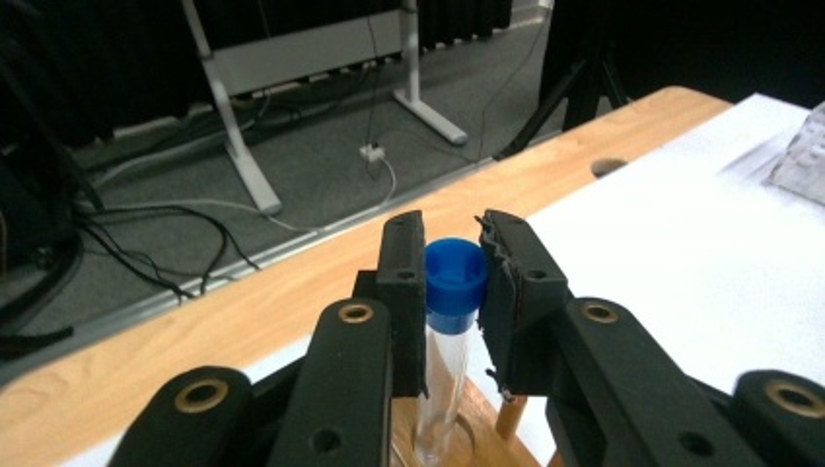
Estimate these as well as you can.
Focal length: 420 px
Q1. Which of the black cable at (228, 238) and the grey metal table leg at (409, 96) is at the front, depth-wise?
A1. black cable

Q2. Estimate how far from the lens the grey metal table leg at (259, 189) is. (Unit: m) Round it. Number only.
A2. 1.41

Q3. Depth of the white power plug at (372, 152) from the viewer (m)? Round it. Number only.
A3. 1.57

